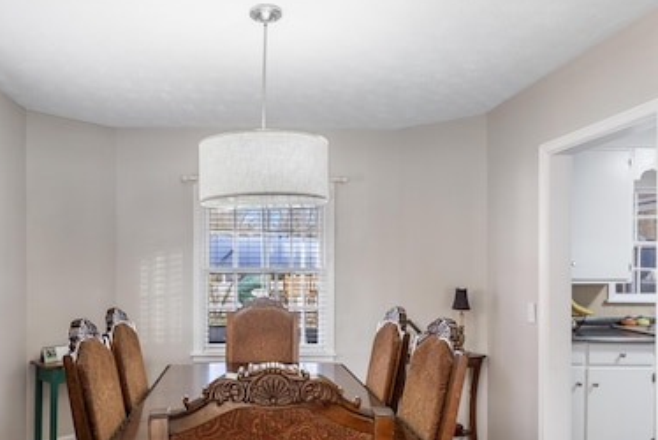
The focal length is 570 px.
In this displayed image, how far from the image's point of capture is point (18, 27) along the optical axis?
8.59ft

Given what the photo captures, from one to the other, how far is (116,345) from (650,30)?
2784mm

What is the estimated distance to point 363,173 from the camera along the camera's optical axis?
4851mm

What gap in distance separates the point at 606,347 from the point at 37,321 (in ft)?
13.3

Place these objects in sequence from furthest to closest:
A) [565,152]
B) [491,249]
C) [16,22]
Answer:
[491,249]
[565,152]
[16,22]

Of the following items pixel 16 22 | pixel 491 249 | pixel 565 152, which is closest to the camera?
pixel 16 22

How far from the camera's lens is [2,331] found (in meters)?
3.52

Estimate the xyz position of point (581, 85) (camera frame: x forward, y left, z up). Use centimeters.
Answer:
(331, -135, 72)

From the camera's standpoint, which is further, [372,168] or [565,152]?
[372,168]

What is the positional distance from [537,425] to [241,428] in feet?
9.72

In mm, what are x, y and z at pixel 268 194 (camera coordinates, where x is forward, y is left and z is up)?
(2476, 273, 109)

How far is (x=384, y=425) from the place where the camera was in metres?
1.19

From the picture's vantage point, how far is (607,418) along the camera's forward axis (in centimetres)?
409

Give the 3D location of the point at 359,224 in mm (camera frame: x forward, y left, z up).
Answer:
(4822, -240, -44)

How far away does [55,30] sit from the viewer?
2674 millimetres

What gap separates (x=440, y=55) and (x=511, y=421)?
2455 mm

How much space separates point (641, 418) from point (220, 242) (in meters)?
3.33

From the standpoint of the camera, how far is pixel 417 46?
308 centimetres

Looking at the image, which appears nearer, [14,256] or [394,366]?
[394,366]

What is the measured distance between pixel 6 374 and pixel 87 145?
1851 mm

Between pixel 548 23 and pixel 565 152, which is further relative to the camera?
pixel 565 152

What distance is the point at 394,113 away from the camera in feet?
14.4

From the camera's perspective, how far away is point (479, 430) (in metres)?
4.38
